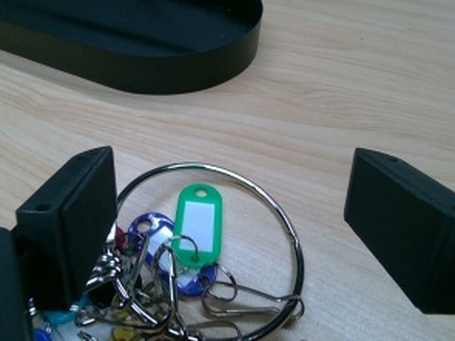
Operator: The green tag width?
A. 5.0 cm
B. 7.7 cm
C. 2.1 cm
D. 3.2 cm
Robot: C
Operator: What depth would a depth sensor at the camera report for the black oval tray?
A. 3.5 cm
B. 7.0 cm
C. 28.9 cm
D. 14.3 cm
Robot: C
